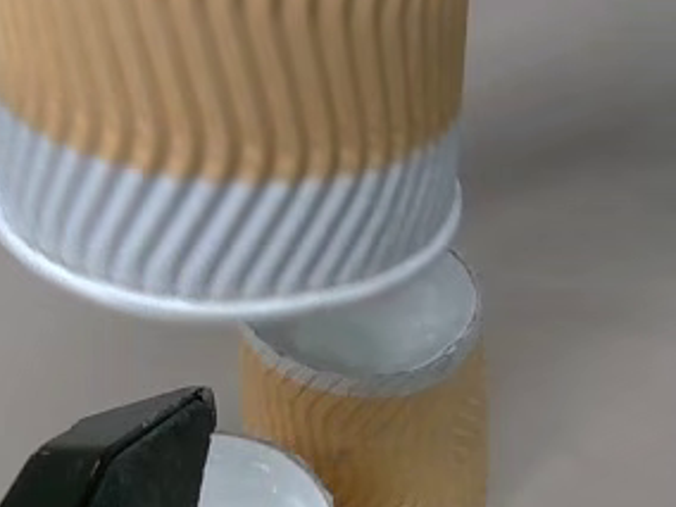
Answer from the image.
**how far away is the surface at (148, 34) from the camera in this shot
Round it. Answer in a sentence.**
The surface at (148, 34) sits about 12 centimetres away.

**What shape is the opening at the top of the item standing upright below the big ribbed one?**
The opening is round.

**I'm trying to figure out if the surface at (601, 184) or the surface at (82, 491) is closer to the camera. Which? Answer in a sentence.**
The surface at (82, 491) is closest.

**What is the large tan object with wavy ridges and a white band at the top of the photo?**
It looks like a ribbed paper cup, turned upside down.

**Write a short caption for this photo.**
Ribbed brown and white cups on a grey surface

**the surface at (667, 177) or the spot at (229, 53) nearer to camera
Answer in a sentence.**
The spot at (229, 53) is in front.

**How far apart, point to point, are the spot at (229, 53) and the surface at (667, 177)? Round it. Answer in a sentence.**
That's roughly 30 centimetres.

